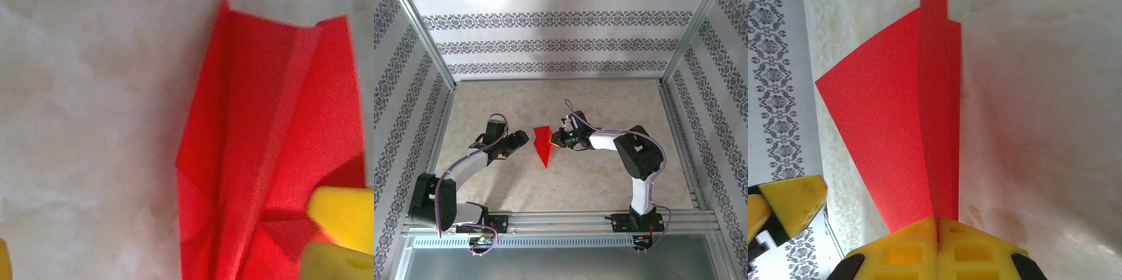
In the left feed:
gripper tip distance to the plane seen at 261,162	4 inches
